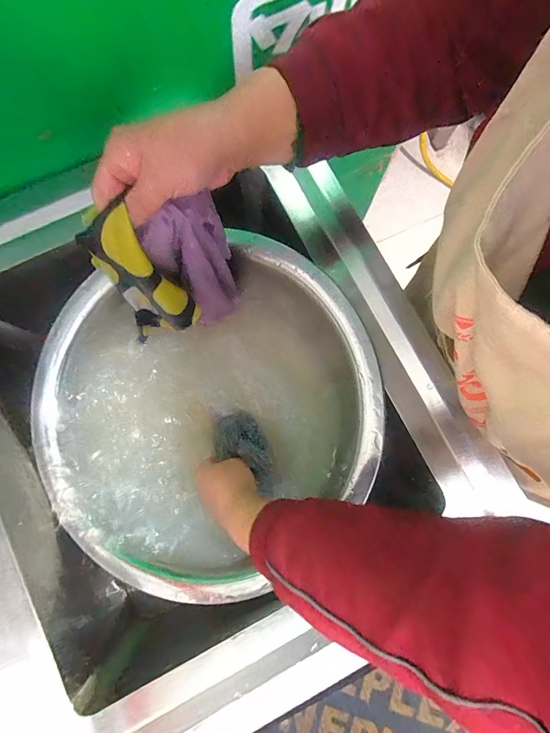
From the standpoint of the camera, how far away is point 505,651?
151mm

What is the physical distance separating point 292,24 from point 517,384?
1.502 ft

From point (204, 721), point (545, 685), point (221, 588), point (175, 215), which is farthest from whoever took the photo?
point (221, 588)

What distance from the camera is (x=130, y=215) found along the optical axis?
26.9cm

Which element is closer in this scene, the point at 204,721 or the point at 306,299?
the point at 204,721

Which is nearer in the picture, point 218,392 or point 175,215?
point 175,215

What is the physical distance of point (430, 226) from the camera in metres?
1.48

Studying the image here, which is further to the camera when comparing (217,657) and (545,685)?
(217,657)

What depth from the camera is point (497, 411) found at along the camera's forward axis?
21.5 cm

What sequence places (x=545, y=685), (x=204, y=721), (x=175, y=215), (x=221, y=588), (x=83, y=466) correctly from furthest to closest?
1. (x=83, y=466)
2. (x=221, y=588)
3. (x=204, y=721)
4. (x=175, y=215)
5. (x=545, y=685)

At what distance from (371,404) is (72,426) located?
386mm

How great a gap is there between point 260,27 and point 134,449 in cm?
51.7

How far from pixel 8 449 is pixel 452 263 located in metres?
0.52

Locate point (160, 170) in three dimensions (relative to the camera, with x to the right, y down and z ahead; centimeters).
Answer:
(-7.9, -13.7, 24.9)

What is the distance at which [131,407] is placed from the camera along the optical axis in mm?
491

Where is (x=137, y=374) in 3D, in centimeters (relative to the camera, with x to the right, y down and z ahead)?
(-19.2, 1.1, 50.0)

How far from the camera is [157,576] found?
1.391 feet

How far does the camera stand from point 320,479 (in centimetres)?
46.0

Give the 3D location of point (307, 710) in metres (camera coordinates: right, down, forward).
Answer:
(0.031, 0.326, 0.338)

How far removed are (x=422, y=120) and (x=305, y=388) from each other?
0.33 meters

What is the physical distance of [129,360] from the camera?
0.50 m

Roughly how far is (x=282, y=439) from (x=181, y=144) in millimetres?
356

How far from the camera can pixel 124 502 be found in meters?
0.46
